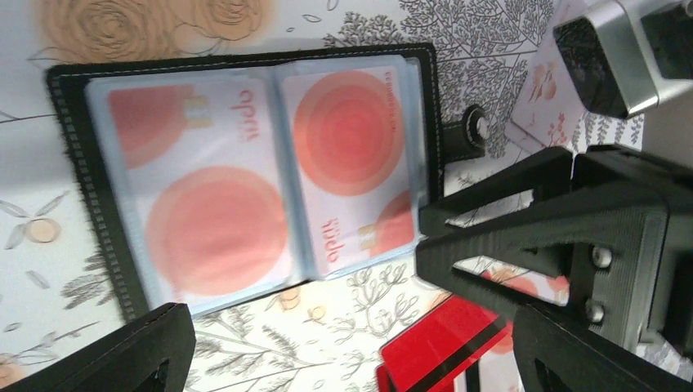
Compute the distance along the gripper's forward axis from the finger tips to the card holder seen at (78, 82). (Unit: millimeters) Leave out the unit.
49
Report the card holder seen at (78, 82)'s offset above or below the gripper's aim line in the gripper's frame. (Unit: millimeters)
56 up
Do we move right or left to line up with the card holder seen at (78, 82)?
left
